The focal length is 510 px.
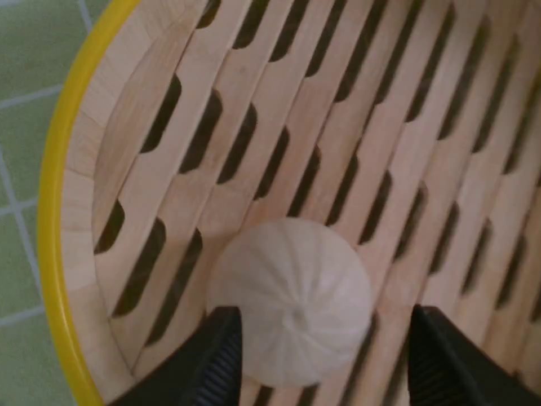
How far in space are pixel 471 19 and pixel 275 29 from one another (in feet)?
0.26

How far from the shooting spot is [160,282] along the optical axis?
0.18 metres

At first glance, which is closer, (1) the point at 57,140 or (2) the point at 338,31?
(1) the point at 57,140

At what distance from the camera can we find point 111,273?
0.17 m

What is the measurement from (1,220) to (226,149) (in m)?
0.10

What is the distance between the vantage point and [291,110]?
192 millimetres

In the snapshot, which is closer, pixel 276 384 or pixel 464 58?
pixel 276 384

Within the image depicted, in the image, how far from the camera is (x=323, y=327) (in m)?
0.16

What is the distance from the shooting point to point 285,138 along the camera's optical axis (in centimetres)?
19.1

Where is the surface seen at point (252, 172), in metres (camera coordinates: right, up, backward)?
(-0.007, 0.011, -0.188)

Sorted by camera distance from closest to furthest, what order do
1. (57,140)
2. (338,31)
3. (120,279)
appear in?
(57,140) → (120,279) → (338,31)

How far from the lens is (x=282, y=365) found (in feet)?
0.51

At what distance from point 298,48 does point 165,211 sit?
0.260 ft

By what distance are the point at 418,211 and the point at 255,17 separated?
9.6 centimetres

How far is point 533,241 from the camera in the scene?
7.55 inches

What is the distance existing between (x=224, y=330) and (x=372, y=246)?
0.10m

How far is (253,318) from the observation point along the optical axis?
0.511ft

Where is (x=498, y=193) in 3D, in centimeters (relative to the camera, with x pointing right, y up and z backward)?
(8.9, 0.4, -19.3)

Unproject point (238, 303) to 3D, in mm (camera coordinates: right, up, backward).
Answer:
(-10, -31, -158)

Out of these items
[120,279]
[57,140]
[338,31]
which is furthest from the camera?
[338,31]

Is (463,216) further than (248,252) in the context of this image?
Yes

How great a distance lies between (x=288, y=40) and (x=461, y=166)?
3.23 inches

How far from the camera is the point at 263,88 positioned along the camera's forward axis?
19.2 centimetres
